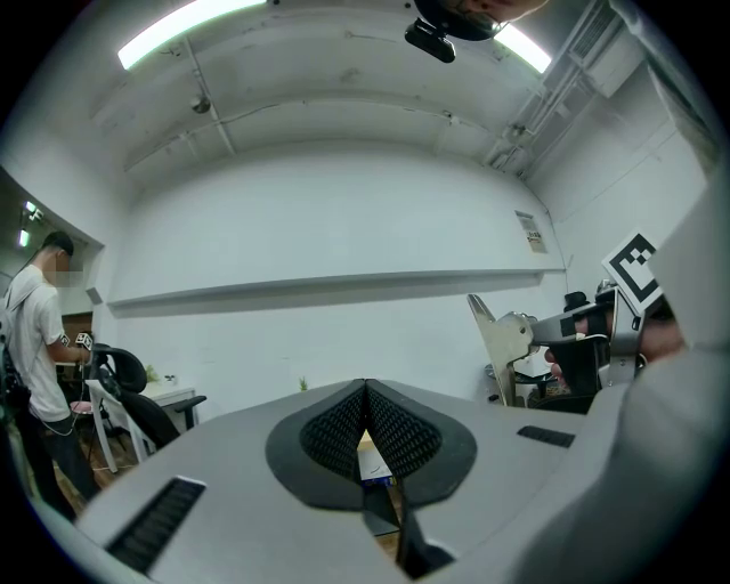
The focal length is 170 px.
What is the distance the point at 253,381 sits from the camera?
102.3 centimetres

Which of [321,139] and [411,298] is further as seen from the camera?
[321,139]

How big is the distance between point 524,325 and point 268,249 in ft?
4.43

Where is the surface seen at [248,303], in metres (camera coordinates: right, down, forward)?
(-0.883, 0.084, 1.167)

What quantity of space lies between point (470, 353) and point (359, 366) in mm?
902

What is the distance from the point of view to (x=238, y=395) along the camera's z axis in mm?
979

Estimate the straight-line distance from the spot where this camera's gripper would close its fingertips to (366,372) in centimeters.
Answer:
113.1

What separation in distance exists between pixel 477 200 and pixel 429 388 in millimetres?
1891

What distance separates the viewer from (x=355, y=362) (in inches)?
44.82

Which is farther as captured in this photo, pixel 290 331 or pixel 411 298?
pixel 411 298

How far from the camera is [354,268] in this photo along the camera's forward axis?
1.15m

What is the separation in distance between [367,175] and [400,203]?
1.463 feet

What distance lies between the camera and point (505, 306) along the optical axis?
4.587 ft

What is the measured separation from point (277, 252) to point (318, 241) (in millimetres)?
303

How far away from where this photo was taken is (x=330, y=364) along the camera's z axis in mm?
1117

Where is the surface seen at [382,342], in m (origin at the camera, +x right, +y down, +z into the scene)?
(0.131, 0.355, 1.194)

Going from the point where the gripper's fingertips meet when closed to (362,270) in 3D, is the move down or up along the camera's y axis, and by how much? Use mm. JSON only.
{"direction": "up", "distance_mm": 202}

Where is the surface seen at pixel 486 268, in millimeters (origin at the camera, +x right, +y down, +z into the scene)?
(1036, -207, 1277)

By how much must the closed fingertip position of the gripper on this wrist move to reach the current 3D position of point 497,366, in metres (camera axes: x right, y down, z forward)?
(0.166, 0.043, 0.071)

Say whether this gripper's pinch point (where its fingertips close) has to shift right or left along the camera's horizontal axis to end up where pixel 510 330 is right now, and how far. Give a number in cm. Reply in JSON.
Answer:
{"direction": "right", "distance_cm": 16.9}

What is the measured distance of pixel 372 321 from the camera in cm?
122.9

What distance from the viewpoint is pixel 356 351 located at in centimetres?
115.8

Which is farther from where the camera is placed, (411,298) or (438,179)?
(438,179)

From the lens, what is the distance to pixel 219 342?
1061mm

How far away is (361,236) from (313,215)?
0.42 metres
